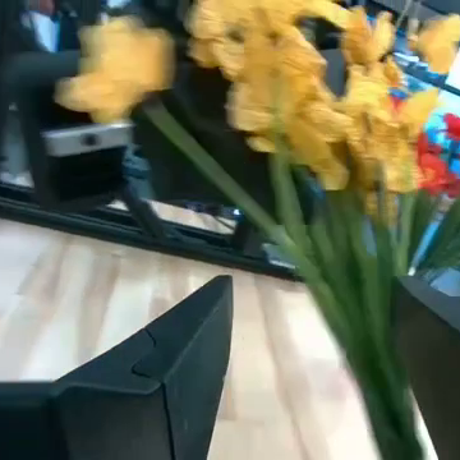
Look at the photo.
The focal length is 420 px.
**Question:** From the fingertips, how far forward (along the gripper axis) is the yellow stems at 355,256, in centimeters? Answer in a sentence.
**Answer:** The forward offset of the yellow stems at 355,256 from the gripper's fingertips along the gripper's axis is 2.4 cm.

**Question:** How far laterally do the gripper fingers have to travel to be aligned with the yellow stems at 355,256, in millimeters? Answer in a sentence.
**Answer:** With respect to the gripper tips, the lateral displacement of the yellow stems at 355,256 is 13 mm right.

